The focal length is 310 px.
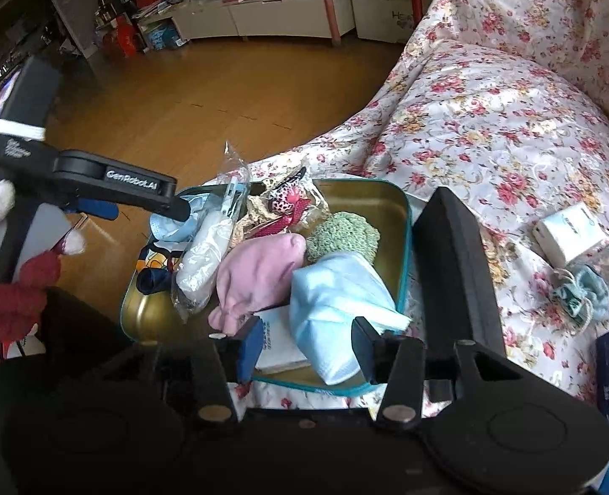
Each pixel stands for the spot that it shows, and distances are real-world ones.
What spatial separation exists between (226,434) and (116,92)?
259.5cm

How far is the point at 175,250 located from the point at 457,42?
0.682 meters

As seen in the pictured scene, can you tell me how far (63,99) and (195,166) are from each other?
3.017 metres

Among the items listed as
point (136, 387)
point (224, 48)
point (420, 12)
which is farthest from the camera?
point (224, 48)

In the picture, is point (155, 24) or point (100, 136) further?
point (155, 24)

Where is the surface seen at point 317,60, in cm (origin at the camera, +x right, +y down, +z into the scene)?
(6.2, -90.5, 132.7)

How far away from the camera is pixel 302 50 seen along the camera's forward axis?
4.653 feet

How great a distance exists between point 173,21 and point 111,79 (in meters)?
0.810

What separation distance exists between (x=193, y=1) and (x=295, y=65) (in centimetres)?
132.2

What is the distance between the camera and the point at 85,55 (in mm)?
3290

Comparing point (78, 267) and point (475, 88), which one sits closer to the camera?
point (475, 88)

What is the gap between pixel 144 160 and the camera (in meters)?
1.213

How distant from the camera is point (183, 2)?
1.780m

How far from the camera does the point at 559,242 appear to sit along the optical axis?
0.746 feet

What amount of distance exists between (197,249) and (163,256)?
0.082 meters

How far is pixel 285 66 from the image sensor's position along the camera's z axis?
135.3cm

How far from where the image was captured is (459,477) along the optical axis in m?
0.036

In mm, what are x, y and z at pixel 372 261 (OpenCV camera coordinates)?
(62, 12, 281)

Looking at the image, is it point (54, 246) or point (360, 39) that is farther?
point (360, 39)

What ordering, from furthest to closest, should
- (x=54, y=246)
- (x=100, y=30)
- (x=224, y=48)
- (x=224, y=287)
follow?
(x=100, y=30) → (x=224, y=48) → (x=224, y=287) → (x=54, y=246)

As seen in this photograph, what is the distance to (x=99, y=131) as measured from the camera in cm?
155.2

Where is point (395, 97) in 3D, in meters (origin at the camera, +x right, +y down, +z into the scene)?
(0.171, -0.284, 0.528)

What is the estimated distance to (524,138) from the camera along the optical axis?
1.093 feet
